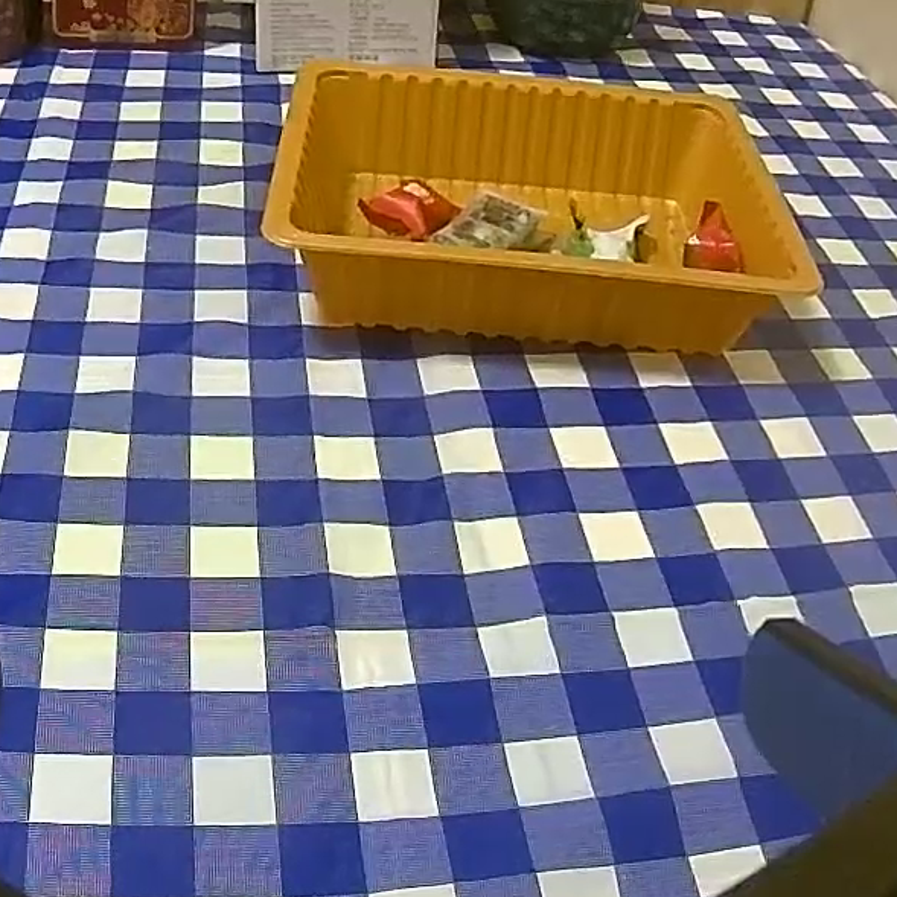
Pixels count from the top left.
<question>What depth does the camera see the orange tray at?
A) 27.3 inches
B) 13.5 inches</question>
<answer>A)</answer>
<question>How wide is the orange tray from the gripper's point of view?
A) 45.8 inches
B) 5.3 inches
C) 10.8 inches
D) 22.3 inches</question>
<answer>C)</answer>
